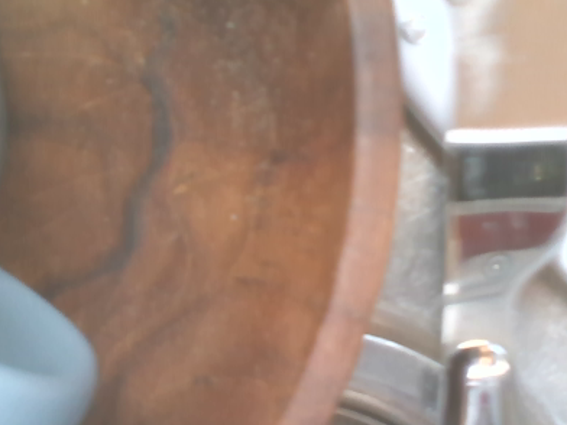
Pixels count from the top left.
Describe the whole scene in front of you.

A large, round brown item with a raised rim and a dark wavy streak fills the left and middle of the view. Shiny, silvery items are to its right on a greyish surface, and a smooth blue-grey shape pokes in at the lower left. The picture is rather blurry.

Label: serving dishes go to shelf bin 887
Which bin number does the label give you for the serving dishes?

Bin 887

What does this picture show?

It shows a blurry close-up of a brown wooden bowl or dish beside some shiny metal items.

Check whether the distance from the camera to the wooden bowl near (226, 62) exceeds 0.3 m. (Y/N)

N

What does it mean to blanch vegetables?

Boil briefly, then cool in ice water

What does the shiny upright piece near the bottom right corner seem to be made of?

It seems to be made of polished metal.

